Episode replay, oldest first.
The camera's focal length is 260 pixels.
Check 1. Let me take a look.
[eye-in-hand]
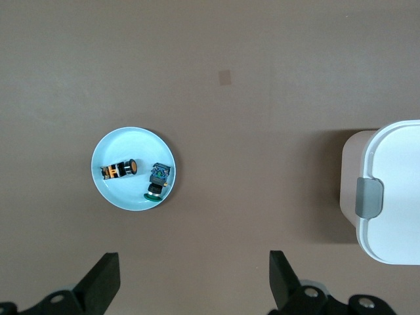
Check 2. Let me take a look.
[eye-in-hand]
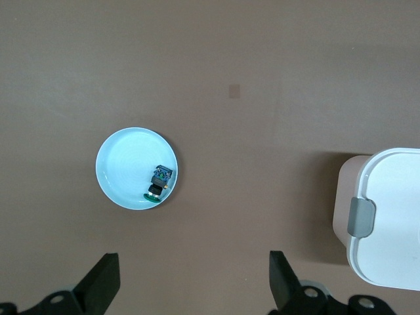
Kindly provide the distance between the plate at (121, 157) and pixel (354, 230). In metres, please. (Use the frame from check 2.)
Somewhere around 0.483 m.
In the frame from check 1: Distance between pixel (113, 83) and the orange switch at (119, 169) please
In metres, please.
Around 0.184 m.
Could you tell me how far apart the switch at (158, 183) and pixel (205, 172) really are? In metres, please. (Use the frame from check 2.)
Roughly 0.105 m in a straight line.
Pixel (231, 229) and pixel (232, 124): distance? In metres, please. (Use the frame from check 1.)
~0.235 m
